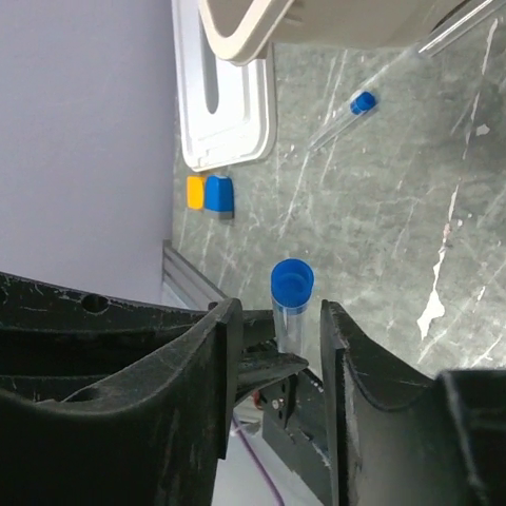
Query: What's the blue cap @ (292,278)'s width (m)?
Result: 0.013m
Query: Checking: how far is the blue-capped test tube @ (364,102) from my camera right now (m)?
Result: 0.348m
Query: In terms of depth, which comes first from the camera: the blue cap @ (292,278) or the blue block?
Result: the blue cap
